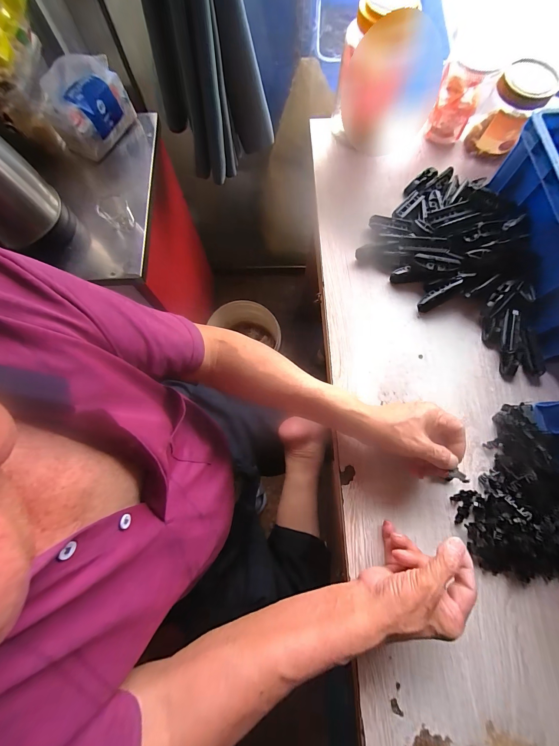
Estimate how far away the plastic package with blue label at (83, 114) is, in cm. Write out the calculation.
Opposite edges: (57, 58), (112, 148)
Real size ≈ 21.1 cm
Size in the image = √((112 − 57)² + (148 − 58)²) = 105 px
Focal length ≈ 290 px
Distance from the camera = focal length × real size ÷ size in the image = 290 × 21.1 ÷ 105 = 58.3 cm
